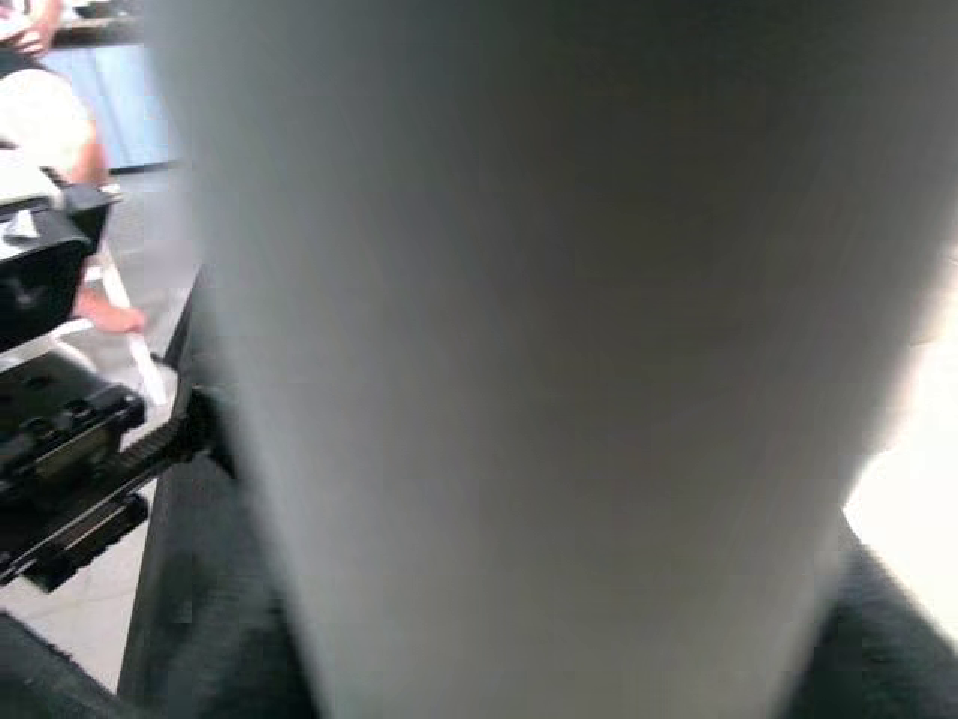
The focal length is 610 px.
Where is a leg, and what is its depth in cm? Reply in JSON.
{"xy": [554, 360], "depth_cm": 4.5}
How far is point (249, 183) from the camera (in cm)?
4.4
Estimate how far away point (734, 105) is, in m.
0.04
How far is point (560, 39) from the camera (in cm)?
3.7
